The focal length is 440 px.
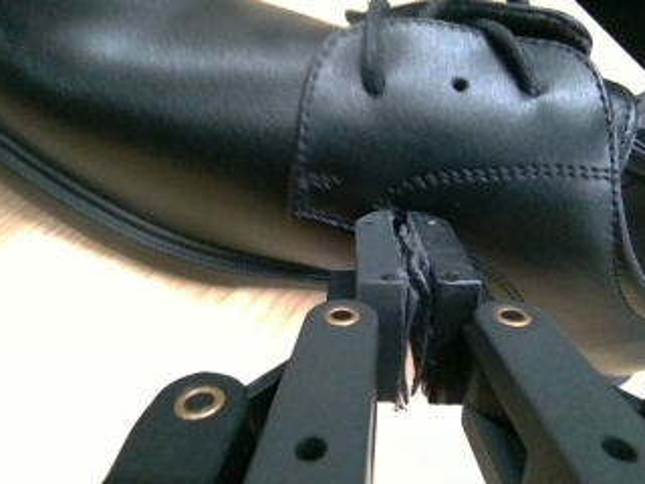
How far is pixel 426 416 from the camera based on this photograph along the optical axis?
0.522 feet

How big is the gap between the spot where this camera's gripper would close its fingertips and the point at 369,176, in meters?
0.025

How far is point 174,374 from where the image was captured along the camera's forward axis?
13.5 centimetres

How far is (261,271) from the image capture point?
5.78 inches

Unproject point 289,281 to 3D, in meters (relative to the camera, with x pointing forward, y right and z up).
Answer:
(0.152, -0.011, -0.014)

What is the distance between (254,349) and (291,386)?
0.306 feet

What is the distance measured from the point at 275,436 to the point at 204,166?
0.089 m

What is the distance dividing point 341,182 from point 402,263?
44 millimetres

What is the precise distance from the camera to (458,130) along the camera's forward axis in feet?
0.362

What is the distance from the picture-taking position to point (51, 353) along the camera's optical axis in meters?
0.126

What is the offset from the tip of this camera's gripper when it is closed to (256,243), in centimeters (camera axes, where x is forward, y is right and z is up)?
(2.7, -3.9, 0.6)

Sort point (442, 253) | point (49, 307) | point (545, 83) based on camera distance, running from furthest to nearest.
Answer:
point (49, 307)
point (545, 83)
point (442, 253)

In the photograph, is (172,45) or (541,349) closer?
(541,349)

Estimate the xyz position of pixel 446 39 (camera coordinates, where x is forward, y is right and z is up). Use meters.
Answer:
(0.112, 0.033, 0.053)

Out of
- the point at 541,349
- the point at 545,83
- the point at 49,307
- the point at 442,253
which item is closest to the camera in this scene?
the point at 541,349

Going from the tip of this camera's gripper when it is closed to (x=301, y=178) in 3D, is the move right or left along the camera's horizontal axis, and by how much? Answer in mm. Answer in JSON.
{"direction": "left", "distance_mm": 24}

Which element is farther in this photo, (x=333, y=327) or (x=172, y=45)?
(x=172, y=45)

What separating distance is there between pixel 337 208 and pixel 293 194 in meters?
0.013

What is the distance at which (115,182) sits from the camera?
0.132 m

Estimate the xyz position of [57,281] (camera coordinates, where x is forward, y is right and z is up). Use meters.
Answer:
(0.134, -0.078, -0.012)

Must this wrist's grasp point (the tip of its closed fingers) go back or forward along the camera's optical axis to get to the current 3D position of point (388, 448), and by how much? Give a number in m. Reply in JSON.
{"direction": "forward", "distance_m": 0.037}

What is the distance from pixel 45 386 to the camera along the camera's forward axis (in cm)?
12.2

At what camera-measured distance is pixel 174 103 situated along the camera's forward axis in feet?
0.388

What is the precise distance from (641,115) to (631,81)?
286 mm

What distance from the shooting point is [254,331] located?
149mm

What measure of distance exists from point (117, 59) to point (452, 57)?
0.088 metres
